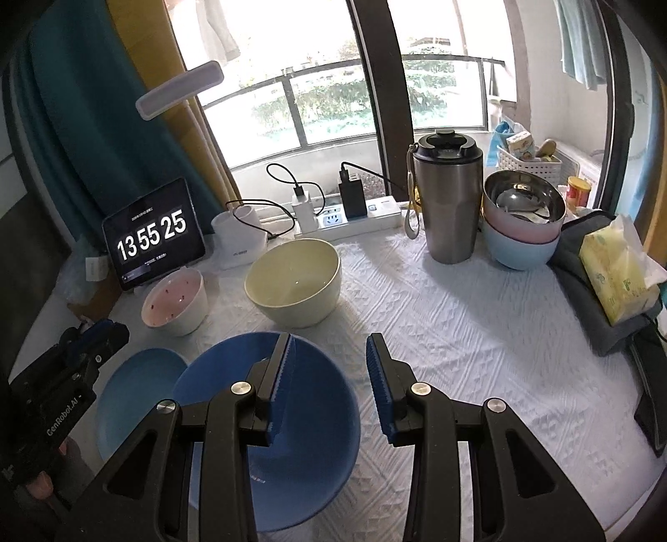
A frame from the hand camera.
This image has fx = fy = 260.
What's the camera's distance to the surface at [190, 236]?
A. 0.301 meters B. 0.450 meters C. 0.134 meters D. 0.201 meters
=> B
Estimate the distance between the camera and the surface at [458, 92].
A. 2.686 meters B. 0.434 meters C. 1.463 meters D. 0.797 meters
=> C
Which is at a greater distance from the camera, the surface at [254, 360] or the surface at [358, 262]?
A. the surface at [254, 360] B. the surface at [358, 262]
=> B
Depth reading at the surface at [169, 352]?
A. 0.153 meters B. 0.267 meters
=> B
